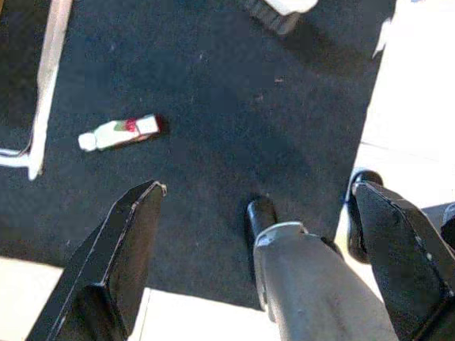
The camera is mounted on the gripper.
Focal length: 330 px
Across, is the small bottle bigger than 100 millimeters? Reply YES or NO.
NO.
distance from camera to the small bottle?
Roughly 617 millimeters.
